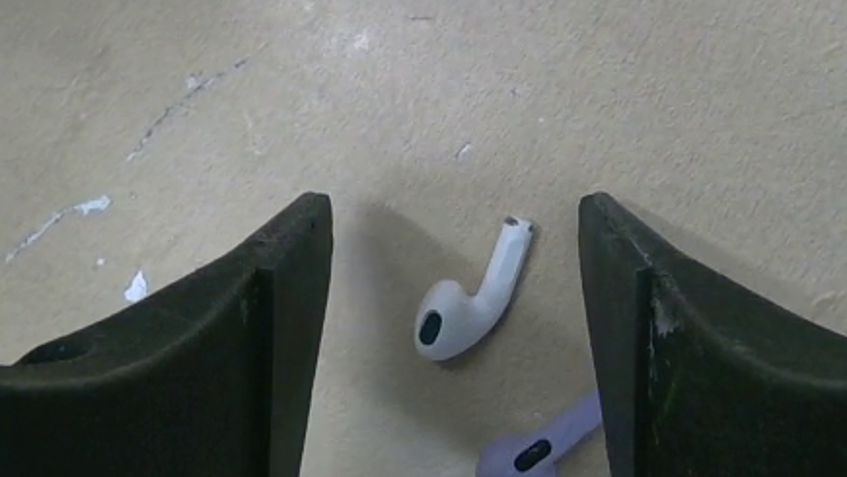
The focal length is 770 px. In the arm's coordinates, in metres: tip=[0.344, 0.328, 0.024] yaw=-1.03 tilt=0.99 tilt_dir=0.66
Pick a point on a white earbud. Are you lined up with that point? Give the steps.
White earbud: pixel (454, 318)
Spot straight below the gripper: (464, 209)
Offset right in the picture ≈ -0.003 m
Offset up in the picture ≈ -0.023 m
Picture right, in the arm's axes = (cos(yaw), sin(yaw)) = (cos(-1.03), sin(-1.03)) = (0.515, -0.857)
Picture up, in the arm's axes = (-sin(yaw), cos(yaw)) = (0.857, 0.515)
Move = offset right × picture right + offset up × picture up = -0.003 × (0.515, -0.857) + (-0.023) × (0.857, 0.515) = (-0.021, -0.009) m
Goal = tip + move = (0.344, 0.328) + (-0.021, -0.009) = (0.323, 0.319) m
Distance to move = √((-0.021)² + (-0.009)²) = 0.023 m
Lined up (within 0.02 m)? 0.023 ≥ 0.02, so no
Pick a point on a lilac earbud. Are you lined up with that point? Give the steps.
Lilac earbud: pixel (515, 474)
Spot straight below the gripper: (464, 209)
Offset right in the picture ≈ 0.010 m
Offset up in the picture ≈ -0.053 m
Picture right, in the arm's axes = (cos(yaw), sin(yaw)) = (cos(-1.03), sin(-1.03)) = (0.515, -0.857)
Picture up, in the arm's axes = (-sin(yaw), cos(yaw)) = (0.857, 0.515)
Move = offset right × picture right + offset up × picture up = 0.010 × (0.515, -0.857) + (-0.053) × (0.857, 0.515) = (-0.040, -0.036) m
Goal = tip + move = (0.344, 0.328) + (-0.040, -0.036) = (0.304, 0.292) m
Distance to move = √((-0.040)² + (-0.036)²) = 0.054 m
Lined up (within 0.02 m)? 0.054 ≥ 0.02, so no
